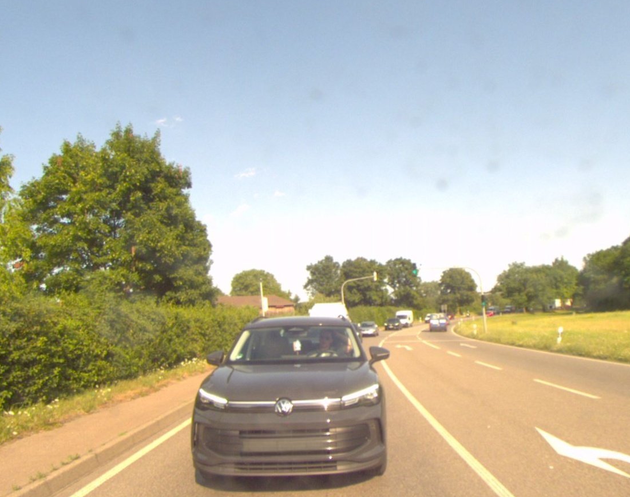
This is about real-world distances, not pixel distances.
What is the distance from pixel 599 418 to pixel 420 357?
13.8 metres

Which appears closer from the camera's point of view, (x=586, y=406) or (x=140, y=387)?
(x=586, y=406)

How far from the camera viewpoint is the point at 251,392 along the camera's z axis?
15.7 ft

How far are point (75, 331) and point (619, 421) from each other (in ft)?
32.2

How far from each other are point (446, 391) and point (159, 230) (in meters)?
14.4

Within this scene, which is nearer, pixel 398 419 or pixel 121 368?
pixel 398 419

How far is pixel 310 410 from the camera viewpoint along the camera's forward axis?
420 cm

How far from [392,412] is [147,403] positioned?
16.6 feet

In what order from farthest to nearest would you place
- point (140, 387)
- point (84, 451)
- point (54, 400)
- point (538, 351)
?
point (538, 351)
point (140, 387)
point (54, 400)
point (84, 451)

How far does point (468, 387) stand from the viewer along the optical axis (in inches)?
468

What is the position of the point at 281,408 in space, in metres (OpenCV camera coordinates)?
(-0.29, 1.37, 4.30)

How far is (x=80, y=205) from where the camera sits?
2187 cm

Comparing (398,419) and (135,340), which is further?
(135,340)

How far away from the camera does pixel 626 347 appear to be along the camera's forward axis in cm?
1746

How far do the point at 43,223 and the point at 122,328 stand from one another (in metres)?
15.4

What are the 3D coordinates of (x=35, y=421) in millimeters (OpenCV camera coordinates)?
(-4344, 2710, 7889)

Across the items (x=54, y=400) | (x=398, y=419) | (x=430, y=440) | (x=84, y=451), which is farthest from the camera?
(x=54, y=400)

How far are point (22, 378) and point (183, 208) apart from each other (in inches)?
602

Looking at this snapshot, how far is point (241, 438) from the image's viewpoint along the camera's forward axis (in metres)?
4.11

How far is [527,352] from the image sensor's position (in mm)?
21991

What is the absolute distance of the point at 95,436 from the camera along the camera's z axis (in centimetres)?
724

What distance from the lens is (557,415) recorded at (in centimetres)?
818

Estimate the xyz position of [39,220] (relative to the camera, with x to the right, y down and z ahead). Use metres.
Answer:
(-13.52, -1.23, 26.50)
